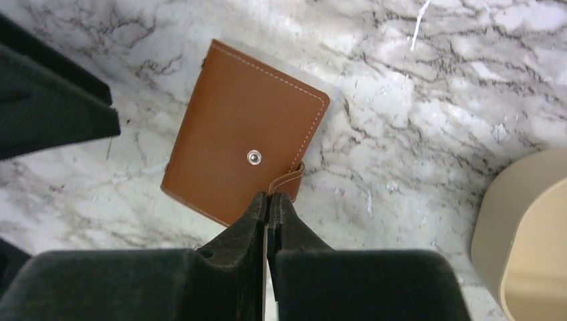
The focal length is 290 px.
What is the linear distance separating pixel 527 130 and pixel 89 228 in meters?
0.314

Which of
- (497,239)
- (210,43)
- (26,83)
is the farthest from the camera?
(210,43)

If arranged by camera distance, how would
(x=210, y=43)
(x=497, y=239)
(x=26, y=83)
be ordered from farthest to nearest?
(x=210, y=43), (x=497, y=239), (x=26, y=83)

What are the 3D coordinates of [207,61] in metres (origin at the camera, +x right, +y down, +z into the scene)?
(-0.046, -0.059, 0.169)

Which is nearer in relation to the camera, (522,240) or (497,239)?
(497,239)

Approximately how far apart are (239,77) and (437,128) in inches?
4.75

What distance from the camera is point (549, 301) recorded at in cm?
17.9

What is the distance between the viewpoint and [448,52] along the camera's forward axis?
16.1cm

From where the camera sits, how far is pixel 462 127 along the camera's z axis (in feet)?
0.558

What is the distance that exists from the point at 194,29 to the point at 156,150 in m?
0.085

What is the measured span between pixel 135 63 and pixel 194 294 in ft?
0.635

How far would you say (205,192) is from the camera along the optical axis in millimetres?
185

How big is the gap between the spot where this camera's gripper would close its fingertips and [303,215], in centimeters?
5.7

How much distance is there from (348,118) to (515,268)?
0.146 m

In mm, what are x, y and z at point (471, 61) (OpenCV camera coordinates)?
(104, -57, 160)

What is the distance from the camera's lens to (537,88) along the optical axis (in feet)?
0.521

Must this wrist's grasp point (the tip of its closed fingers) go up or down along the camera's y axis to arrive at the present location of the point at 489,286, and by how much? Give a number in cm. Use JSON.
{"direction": "down", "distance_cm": 5.0}

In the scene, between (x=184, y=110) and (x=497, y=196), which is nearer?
(x=497, y=196)

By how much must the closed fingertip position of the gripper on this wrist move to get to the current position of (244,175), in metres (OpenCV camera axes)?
(-0.018, -0.010, 0.028)

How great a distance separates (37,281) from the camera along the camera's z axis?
0.032m

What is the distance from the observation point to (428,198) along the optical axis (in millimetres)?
184

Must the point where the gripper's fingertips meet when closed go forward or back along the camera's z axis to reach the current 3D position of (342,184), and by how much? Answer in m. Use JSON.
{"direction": "forward", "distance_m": 0.041}

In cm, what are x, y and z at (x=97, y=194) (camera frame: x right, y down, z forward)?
(-14.5, 2.5, 22.2)

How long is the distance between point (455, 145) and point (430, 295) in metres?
0.169

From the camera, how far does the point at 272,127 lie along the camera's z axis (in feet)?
0.550

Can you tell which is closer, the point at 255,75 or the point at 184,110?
the point at 255,75

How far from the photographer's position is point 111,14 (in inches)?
7.20
